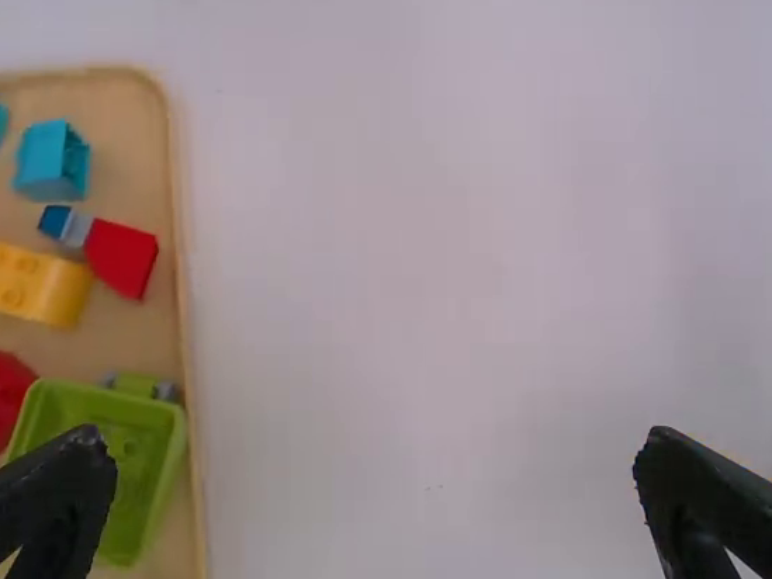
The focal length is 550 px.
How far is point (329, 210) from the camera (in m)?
0.302
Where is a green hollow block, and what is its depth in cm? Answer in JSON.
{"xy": [142, 429], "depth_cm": 24.7}
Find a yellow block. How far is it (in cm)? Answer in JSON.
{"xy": [11, 280], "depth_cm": 26.2}
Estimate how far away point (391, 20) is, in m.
0.332
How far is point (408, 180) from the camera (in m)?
0.309
